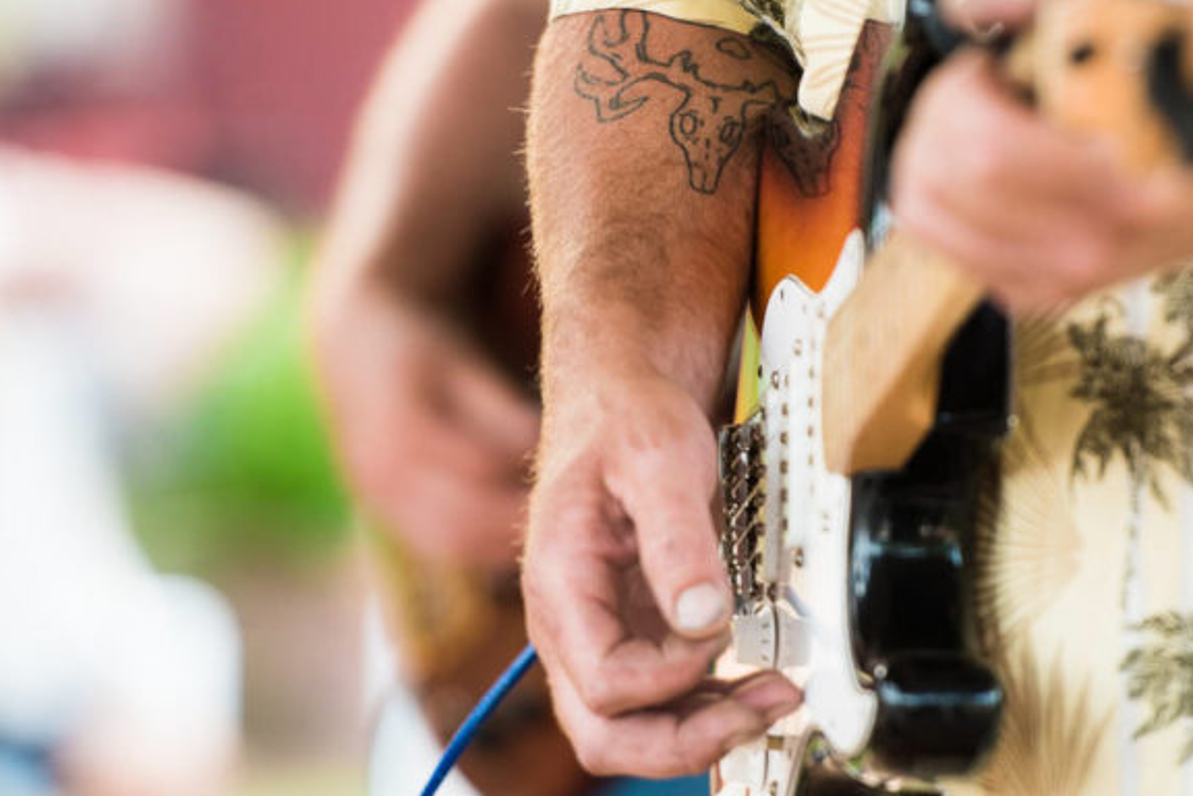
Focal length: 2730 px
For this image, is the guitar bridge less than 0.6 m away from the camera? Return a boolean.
False
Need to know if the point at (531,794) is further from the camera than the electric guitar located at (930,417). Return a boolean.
True
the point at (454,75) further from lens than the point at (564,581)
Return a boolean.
True
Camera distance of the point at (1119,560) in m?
0.862
